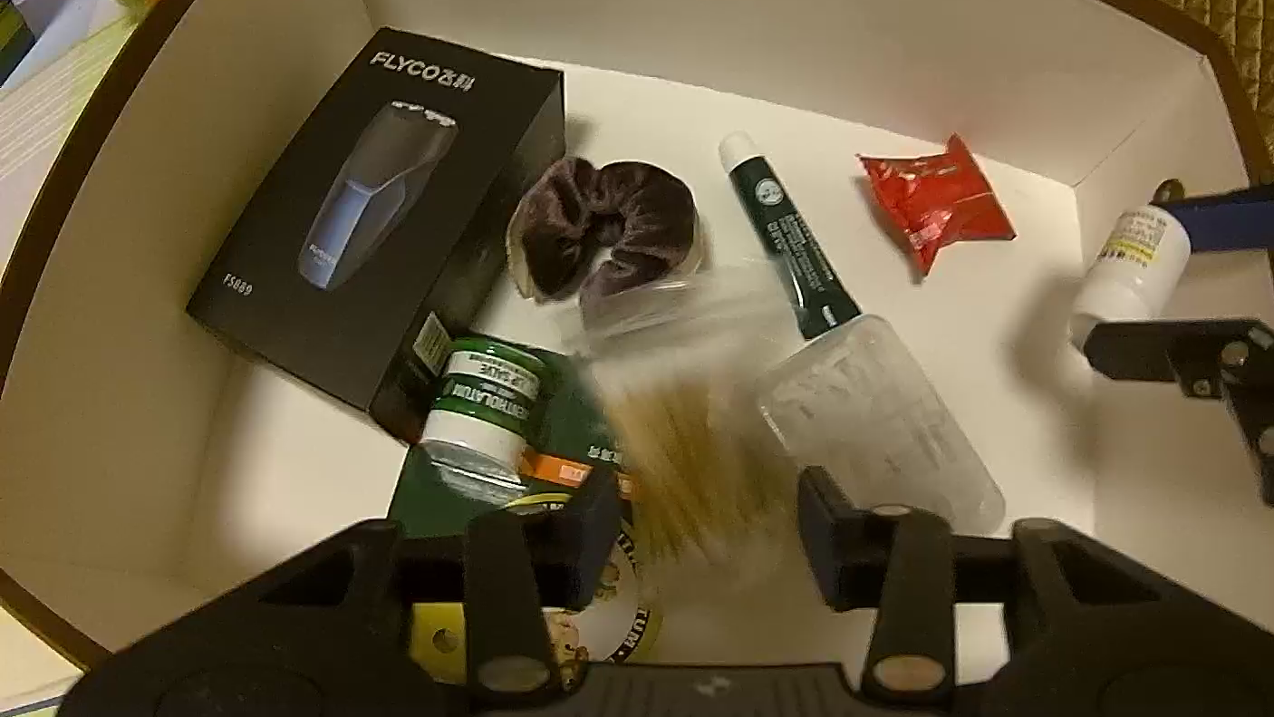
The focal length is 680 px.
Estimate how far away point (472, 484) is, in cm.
19.9
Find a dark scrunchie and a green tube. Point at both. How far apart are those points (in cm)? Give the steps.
Dark scrunchie: pixel (608, 229), depth ≈ 21.3 cm
Green tube: pixel (789, 238), depth ≈ 24.4 cm
Gap across the image ≈ 6.1 cm
Depth gap = 24.4 - 21.3 = 3.1 cm
Distance = √(gap across the image² + depth gap²) = √(6.1² + 3.1²) = 6.8 cm
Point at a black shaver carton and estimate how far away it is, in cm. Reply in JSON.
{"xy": [363, 220], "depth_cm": 18.4}
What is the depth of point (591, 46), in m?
0.26
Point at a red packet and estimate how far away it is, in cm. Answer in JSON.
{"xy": [943, 198], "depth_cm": 24.5}
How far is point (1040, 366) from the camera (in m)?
0.26
